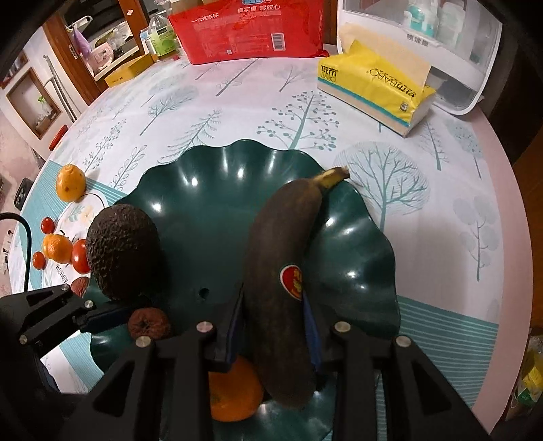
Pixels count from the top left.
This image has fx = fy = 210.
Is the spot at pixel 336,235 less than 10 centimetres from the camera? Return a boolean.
False

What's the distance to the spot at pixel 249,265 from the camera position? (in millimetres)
About 109 millimetres.

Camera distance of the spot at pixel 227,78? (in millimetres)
About 267 millimetres.

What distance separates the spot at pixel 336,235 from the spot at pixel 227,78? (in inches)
About 12.4 inches.

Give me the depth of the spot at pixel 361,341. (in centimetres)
About 6.6 centimetres.

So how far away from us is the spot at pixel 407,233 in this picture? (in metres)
About 0.144 metres.

